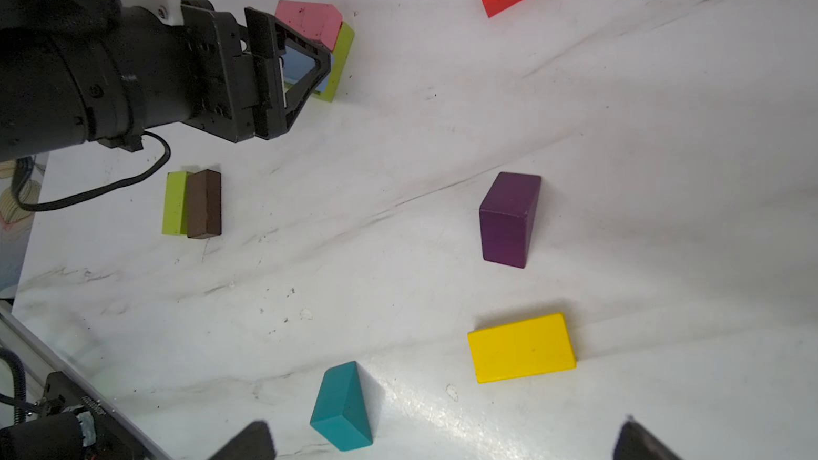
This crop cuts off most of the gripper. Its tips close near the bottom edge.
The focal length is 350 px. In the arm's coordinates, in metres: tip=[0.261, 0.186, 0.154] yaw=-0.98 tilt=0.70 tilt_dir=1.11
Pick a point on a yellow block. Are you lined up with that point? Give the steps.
Yellow block: pixel (525, 347)
Spot straight below the gripper: (521, 356)
Offset right in the picture: about 0.003 m
Offset up in the picture: about 0.004 m
Picture right, in the arm's axes = (cos(yaw), sin(yaw)) = (cos(-0.98), sin(-0.98)) = (0.557, -0.830)
Picture up, in the arm's axes = (-sin(yaw), cos(yaw)) = (0.830, 0.557)
Move = offset right * picture right + offset up * picture up = 0.003 * (0.557, -0.830) + 0.004 * (0.830, 0.557) = (0.005, 0.000) m
Goal = tip + move = (0.261, 0.186) + (0.005, 0.000) = (0.266, 0.186) m
Length of the move = sqrt(0.005^2 + 0.000^2) = 0.005 m
Lined up (within 0.02 m)? 0.005 < 0.02, so yes
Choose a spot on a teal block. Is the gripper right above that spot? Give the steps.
Teal block: pixel (339, 420)
Spot straight below the gripper: (521, 356)
Offset right in the picture: about -0.124 m
Offset up in the picture: about -0.047 m
Picture right, in the arm's axes = (cos(yaw), sin(yaw)) = (cos(-0.98), sin(-0.98)) = (0.557, -0.830)
Picture up, in the arm's axes = (-sin(yaw), cos(yaw)) = (0.830, 0.557)
Move = offset right * picture right + offset up * picture up = -0.124 * (0.557, -0.830) + (-0.047) * (0.830, 0.557) = (-0.108, 0.077) m
Goal = tip + move = (0.261, 0.186) + (-0.108, 0.077) = (0.153, 0.263) m
Length of the move = sqrt((-0.108)^2 + 0.077^2) = 0.133 m
Lined up (within 0.02 m)? 0.133 >= 0.02, so no
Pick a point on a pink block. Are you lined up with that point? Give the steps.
Pink block: pixel (315, 19)
Spot straight below the gripper: (521, 356)
Offset right in the picture: about -0.150 m
Offset up in the picture: about 0.237 m
Picture right, in the arm's axes = (cos(yaw), sin(yaw)) = (cos(-0.98), sin(-0.98)) = (0.557, -0.830)
Picture up, in the arm's axes = (-sin(yaw), cos(yaw)) = (0.830, 0.557)
Move = offset right * picture right + offset up * picture up = -0.150 * (0.557, -0.830) + 0.237 * (0.830, 0.557) = (0.113, 0.257) m
Goal = tip + move = (0.261, 0.186) + (0.113, 0.257) = (0.374, 0.443) m
Length of the move = sqrt(0.113^2 + 0.257^2) = 0.281 m
Lined up (within 0.02 m)? 0.281 >= 0.02, so no
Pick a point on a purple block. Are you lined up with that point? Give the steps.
Purple block: pixel (508, 207)
Spot straight below the gripper: (521, 356)
Offset right in the picture: about -0.003 m
Offset up in the picture: about 0.082 m
Picture right, in the arm's axes = (cos(yaw), sin(yaw)) = (cos(-0.98), sin(-0.98)) = (0.557, -0.830)
Picture up, in the arm's axes = (-sin(yaw), cos(yaw)) = (0.830, 0.557)
Move = offset right * picture right + offset up * picture up = -0.003 * (0.557, -0.830) + 0.082 * (0.830, 0.557) = (0.066, 0.048) m
Goal = tip + move = (0.261, 0.186) + (0.066, 0.048) = (0.327, 0.234) m
Length of the move = sqrt(0.066^2 + 0.048^2) = 0.082 m
Lined up (within 0.02 m)? 0.082 >= 0.02, so no
